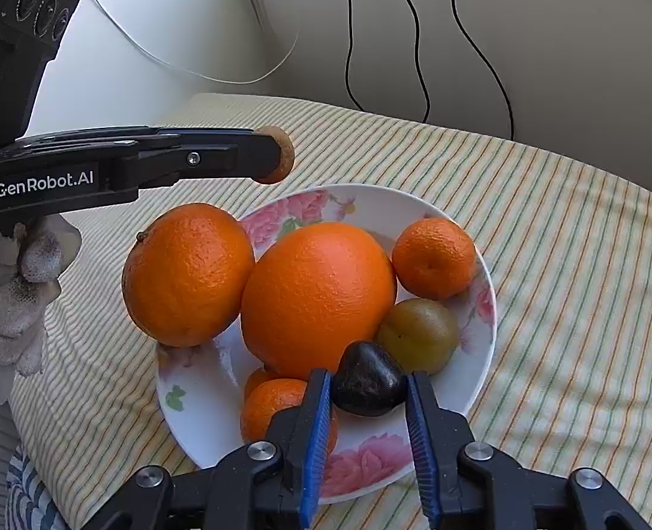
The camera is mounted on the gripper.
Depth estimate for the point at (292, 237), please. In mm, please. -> 162
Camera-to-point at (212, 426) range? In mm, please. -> 163
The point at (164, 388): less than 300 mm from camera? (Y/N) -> Y
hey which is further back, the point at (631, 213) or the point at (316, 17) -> point at (316, 17)
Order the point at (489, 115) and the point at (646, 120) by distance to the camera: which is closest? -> point at (646, 120)
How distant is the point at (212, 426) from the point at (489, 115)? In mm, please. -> 445
